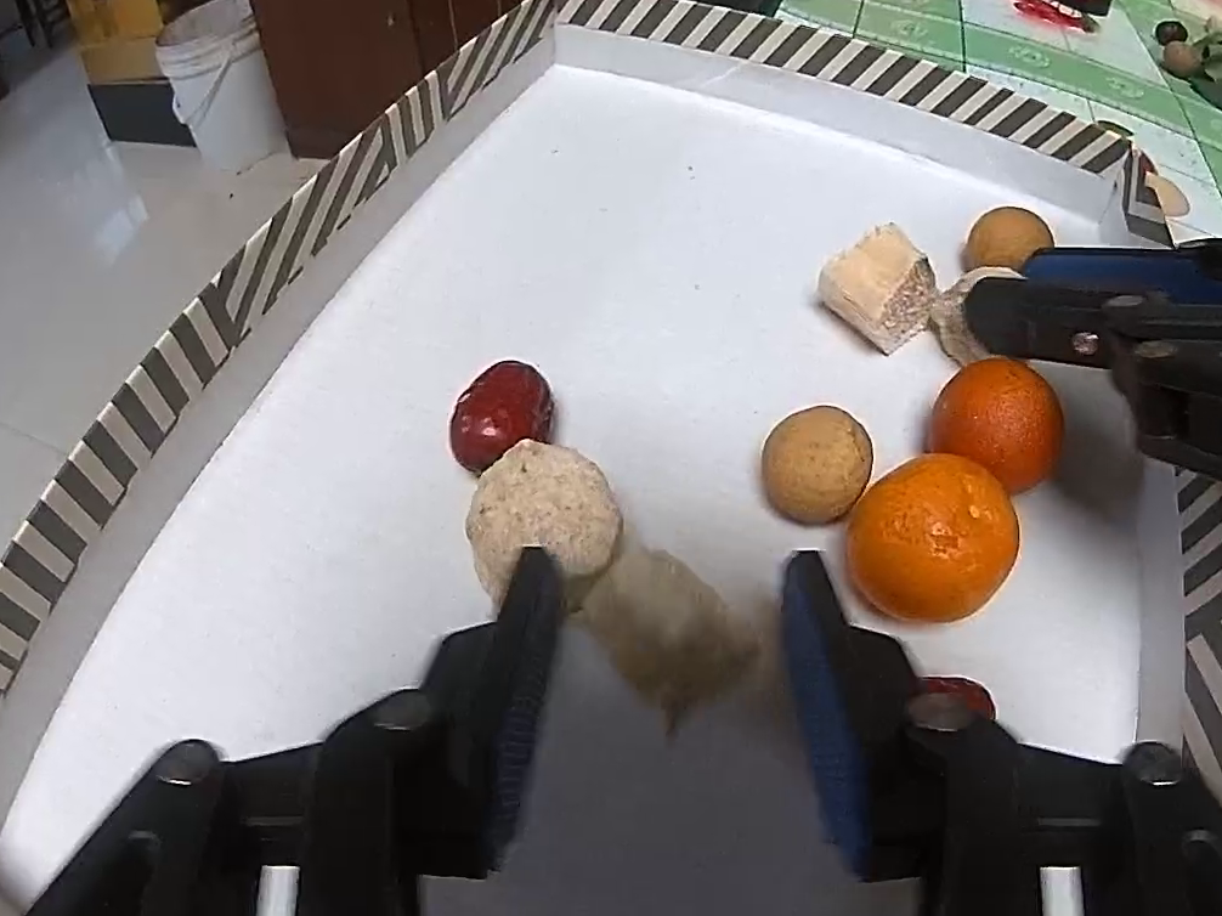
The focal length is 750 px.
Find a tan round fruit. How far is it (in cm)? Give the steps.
Position in the image: (820, 448)
Endpoints: (817, 407), (817, 524)
Apparent size = 524 - 407 = 117 px
Real size ~ 2.4 cm
Depth = focal length * real size / apparent size = 750 * 2.4 / 117 = 15.4 cm
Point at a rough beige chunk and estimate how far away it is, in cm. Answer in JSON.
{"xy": [881, 283], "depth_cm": 17.5}
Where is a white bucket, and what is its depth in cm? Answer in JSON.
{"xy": [213, 64], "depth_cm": 133.9}
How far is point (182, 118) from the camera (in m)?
1.450
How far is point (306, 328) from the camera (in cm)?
17.7
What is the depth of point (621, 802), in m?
0.120
